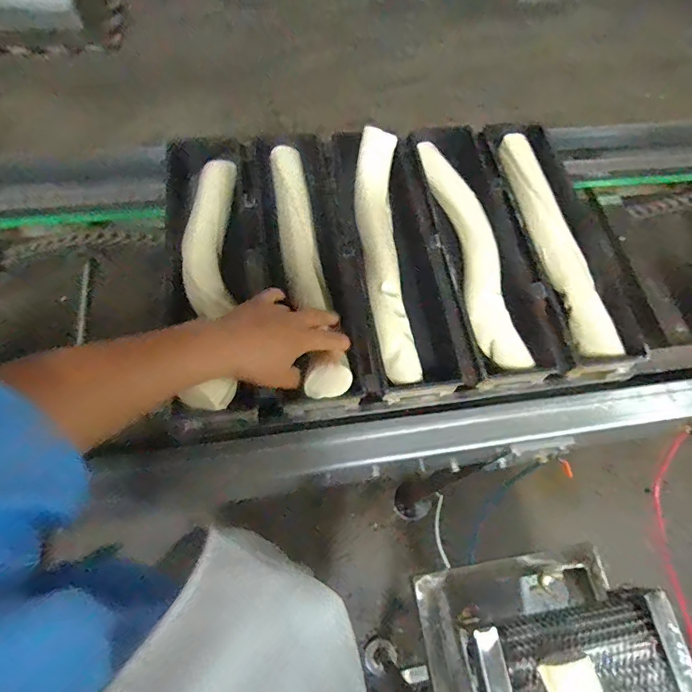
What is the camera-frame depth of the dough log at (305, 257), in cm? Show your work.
Edge pixels: (288, 146), (330, 399)
Actual span across the view ≈ 30.9 cm
Apparent span = √((330 − 288)² + (399 − 146)²) = 256 px
Focal length ≈ 450 px
Depth = focal length × actual span / apparent span = 450 × 30.9 / 256 = 54.3 cm
